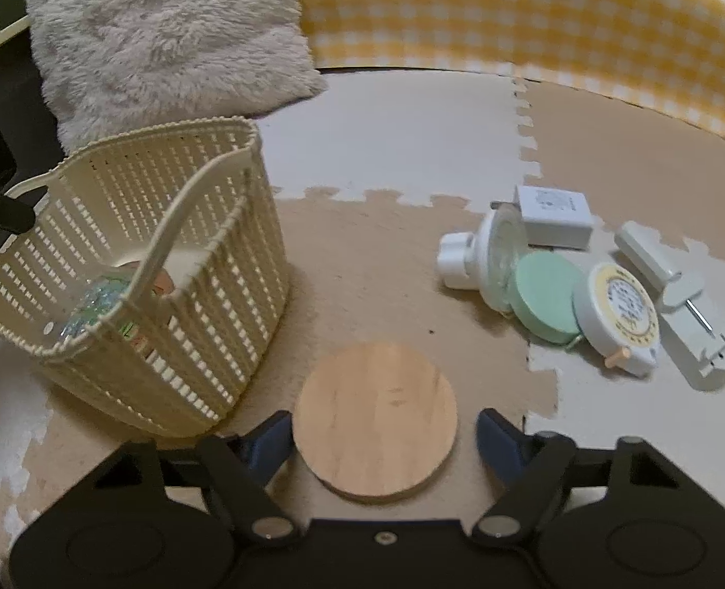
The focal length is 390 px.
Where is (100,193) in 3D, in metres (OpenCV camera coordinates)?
(-0.192, -0.076, 0.228)

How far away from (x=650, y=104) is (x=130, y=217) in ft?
1.91

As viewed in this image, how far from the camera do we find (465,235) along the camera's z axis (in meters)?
0.19

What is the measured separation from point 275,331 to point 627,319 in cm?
17.8

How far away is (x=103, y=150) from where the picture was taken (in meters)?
0.20

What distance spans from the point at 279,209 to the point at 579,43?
15.78 inches

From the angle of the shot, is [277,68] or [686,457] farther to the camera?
[277,68]

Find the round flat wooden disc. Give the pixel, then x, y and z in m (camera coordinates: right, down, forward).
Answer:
[376,423], at (0.005, 0.050, 0.145)

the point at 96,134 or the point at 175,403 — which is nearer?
the point at 175,403

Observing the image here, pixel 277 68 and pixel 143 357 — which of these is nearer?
pixel 143 357

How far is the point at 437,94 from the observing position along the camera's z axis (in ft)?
1.25

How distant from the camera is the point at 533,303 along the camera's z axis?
16.8cm

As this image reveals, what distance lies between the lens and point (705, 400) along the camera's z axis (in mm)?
137

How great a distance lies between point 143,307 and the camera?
10.1 centimetres

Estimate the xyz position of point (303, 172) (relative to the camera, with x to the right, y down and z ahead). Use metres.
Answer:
(-0.048, -0.099, 0.301)

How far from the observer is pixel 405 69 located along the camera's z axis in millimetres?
446

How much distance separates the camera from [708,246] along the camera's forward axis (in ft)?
0.66

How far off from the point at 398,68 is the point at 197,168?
0.37 m
